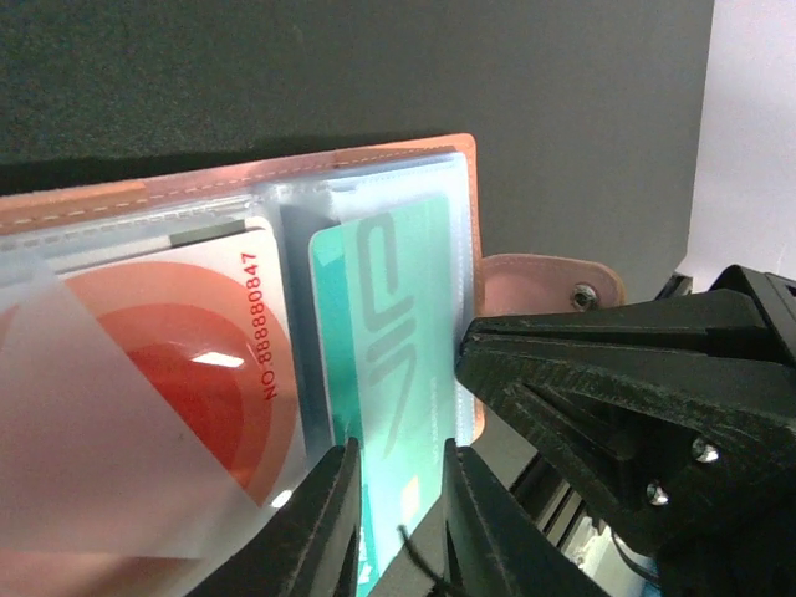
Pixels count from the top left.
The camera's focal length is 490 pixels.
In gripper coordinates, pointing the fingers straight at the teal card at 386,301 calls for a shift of 0.4 centimetres left and 2.3 centimetres up.
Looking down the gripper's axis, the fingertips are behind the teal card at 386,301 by 2.9 centimetres.
